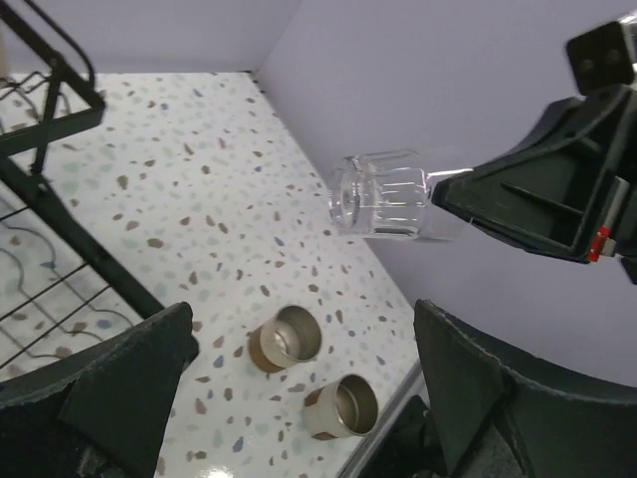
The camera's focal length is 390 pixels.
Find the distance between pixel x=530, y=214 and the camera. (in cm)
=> 21.7
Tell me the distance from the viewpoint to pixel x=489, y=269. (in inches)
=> 29.1
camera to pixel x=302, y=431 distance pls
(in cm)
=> 53.0
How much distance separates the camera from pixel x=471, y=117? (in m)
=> 0.676
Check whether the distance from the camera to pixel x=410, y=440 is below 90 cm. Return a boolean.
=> True
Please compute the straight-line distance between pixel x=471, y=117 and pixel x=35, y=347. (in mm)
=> 702
